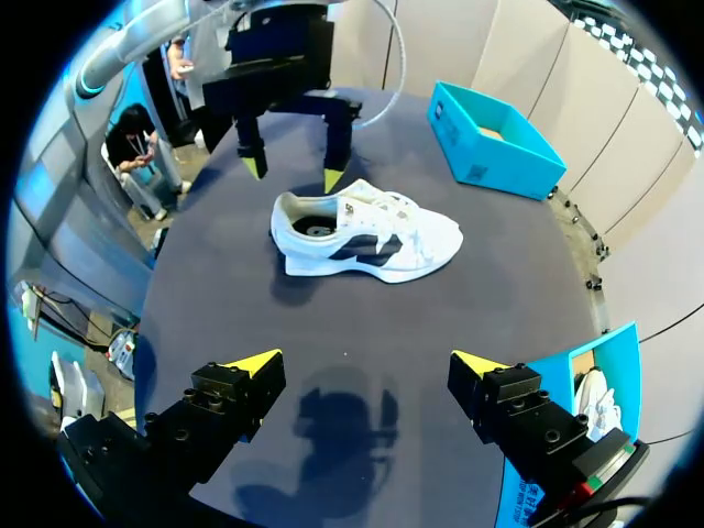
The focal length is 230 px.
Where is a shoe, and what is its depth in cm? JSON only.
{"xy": [367, 230], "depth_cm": 28.1}
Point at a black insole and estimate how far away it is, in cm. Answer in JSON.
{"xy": [311, 226], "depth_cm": 33.3}
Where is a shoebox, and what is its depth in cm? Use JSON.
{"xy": [492, 145], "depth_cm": 37.8}
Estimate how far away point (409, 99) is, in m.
0.71
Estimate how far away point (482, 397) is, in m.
0.07
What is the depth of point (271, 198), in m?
0.41
